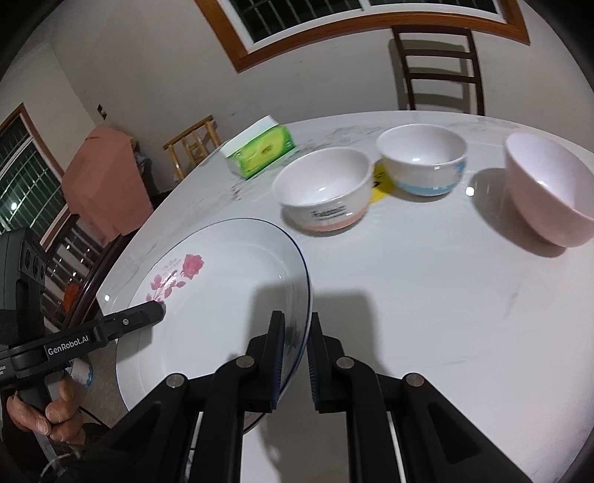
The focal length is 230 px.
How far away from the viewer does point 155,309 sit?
0.160 m

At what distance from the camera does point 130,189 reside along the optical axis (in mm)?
1693

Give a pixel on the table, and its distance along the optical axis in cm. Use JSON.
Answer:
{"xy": [426, 297], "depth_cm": 16.8}

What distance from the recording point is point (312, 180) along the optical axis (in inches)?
11.10

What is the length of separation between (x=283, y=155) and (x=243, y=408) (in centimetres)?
47.1

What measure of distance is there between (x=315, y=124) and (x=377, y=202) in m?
0.387

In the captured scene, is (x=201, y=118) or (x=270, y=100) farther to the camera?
(x=201, y=118)

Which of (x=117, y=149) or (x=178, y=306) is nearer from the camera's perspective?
(x=178, y=306)

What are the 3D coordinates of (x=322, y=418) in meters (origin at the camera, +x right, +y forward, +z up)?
(0.022, 0.142, -0.123)

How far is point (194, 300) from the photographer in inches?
7.02

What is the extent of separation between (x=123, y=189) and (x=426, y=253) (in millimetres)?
2321

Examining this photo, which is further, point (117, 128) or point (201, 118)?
point (117, 128)

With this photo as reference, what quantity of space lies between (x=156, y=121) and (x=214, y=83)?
783 mm

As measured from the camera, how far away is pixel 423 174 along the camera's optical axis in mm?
192

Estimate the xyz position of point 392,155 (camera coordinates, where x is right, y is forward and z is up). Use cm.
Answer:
(12.8, 25.1, 13.0)

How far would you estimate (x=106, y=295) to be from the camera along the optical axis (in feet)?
1.394

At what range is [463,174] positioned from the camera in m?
0.233

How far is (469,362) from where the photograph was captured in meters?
0.121
